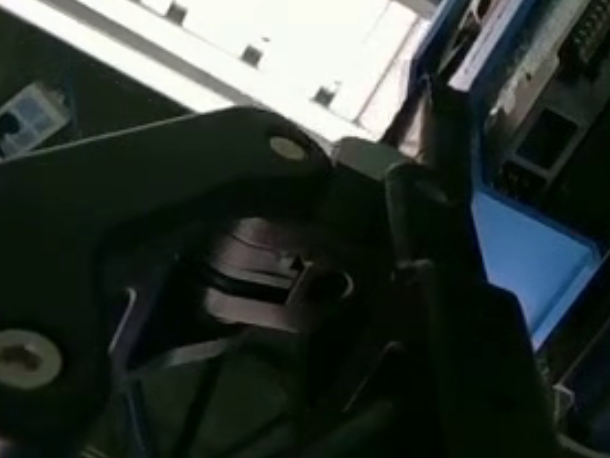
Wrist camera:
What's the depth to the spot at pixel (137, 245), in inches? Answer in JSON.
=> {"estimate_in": 3.5}
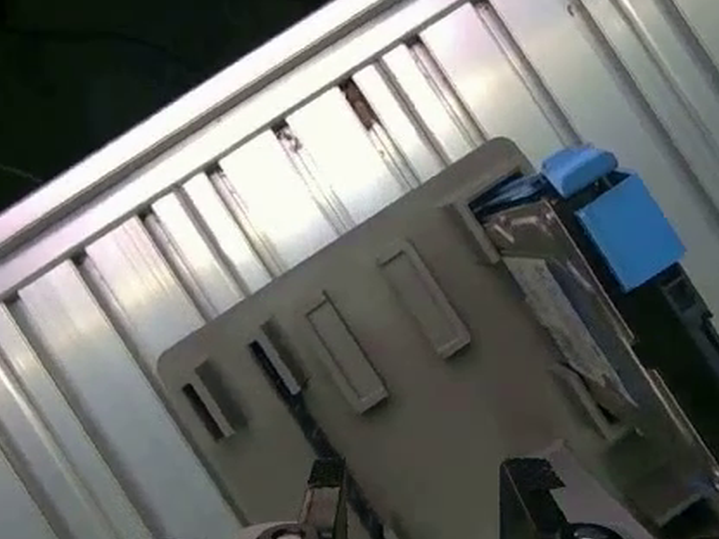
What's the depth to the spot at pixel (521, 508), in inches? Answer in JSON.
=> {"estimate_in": 5.3}
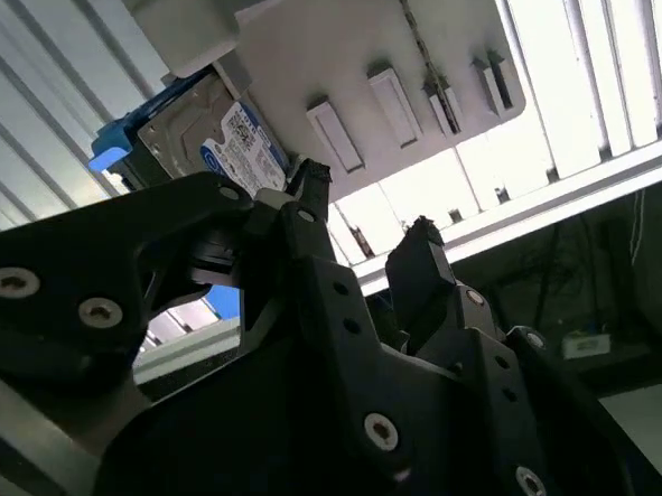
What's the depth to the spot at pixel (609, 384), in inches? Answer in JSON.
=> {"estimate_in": 59.7}
